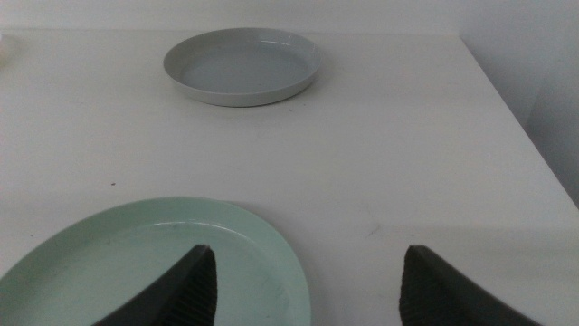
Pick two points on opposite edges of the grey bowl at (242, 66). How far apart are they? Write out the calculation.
Actual span ≈ 18.3 cm
Edge pixels: (165, 71), (320, 64)
Apparent span = sqrt((320 - 165)^2 + (71 - 64)^2) = 155 px
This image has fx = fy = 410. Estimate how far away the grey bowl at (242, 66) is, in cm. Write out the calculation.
Depth = focal length * actual span / apparent span = 410 * 18.3 / 155 = 48.4 cm
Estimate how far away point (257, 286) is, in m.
0.255
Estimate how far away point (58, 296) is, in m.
0.252
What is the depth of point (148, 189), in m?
0.332
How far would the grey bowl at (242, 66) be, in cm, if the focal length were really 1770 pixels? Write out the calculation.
Depth = focal length * actual span / apparent span = 1770 * 18.3 / 155 = 209.0 cm
